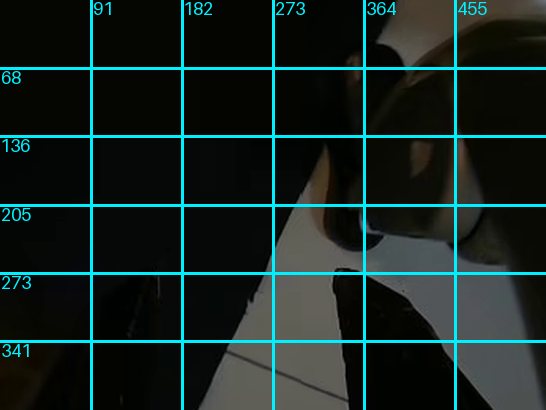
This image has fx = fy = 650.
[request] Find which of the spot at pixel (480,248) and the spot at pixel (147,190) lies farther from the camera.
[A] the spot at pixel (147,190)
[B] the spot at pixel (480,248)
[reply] [A] the spot at pixel (147,190)
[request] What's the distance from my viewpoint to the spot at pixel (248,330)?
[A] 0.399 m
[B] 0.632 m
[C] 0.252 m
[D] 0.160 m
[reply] [B] 0.632 m
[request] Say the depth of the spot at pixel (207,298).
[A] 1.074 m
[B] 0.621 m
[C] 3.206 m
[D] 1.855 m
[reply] [B] 0.621 m
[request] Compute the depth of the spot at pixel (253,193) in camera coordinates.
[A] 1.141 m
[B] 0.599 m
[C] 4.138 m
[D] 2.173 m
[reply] [B] 0.599 m
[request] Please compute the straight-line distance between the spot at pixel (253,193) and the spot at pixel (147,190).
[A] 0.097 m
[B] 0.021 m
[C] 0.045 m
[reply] [A] 0.097 m
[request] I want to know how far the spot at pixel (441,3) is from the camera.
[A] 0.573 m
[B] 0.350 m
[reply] [A] 0.573 m
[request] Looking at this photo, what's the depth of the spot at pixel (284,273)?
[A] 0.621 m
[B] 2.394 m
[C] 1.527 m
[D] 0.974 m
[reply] [A] 0.621 m
